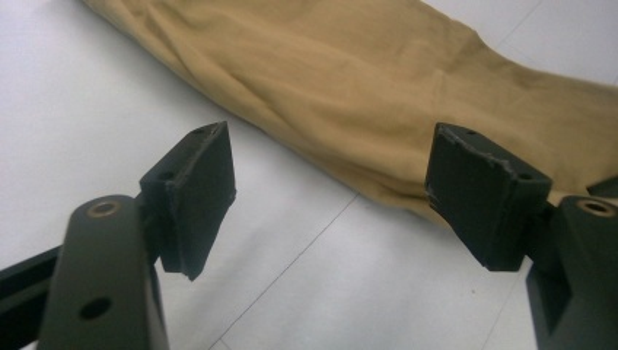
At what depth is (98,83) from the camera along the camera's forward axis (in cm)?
18.0

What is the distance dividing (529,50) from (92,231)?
0.335 meters

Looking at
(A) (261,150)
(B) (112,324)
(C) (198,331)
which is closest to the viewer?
(B) (112,324)

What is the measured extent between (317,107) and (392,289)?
0.101 meters

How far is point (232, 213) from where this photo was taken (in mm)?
159

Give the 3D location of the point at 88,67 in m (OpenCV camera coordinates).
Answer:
(-0.129, -0.063, 0.183)

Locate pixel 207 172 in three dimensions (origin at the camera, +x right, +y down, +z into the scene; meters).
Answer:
(-0.029, -0.001, 0.091)

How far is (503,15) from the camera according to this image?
28.7cm

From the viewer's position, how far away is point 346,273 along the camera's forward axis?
156 mm

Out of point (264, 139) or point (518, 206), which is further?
point (264, 139)

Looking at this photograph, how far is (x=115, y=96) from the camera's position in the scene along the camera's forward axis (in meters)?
0.178

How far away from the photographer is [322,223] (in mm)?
165

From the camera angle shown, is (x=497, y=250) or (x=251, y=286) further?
(x=251, y=286)

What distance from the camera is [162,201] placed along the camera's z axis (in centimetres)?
7.5

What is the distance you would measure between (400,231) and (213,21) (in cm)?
16.1

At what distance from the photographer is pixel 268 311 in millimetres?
141

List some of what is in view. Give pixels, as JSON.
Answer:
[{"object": "garment", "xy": [379, 80]}]

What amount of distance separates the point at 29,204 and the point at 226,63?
0.380 feet
